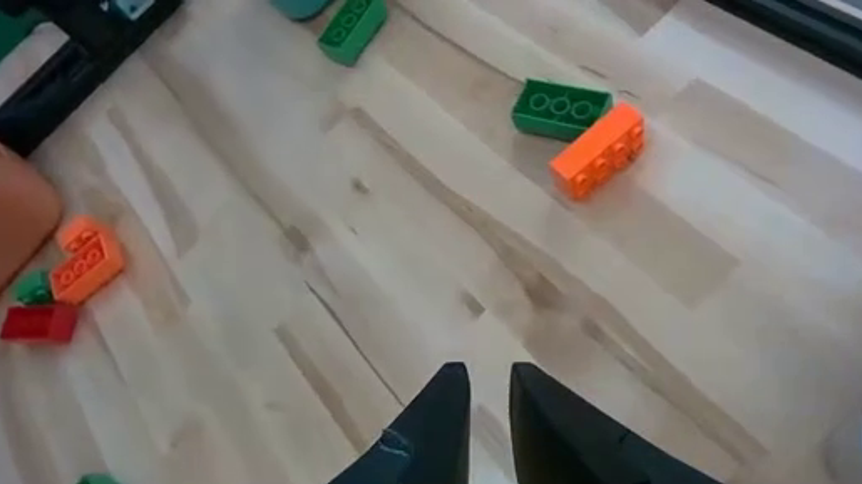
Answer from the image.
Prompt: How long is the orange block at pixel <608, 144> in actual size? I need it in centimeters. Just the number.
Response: 6.8

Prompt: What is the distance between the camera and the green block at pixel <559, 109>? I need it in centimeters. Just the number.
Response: 39.0

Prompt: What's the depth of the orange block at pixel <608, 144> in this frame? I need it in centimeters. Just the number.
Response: 34.9

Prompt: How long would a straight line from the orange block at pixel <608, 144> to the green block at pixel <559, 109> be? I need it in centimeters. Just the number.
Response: 6.0

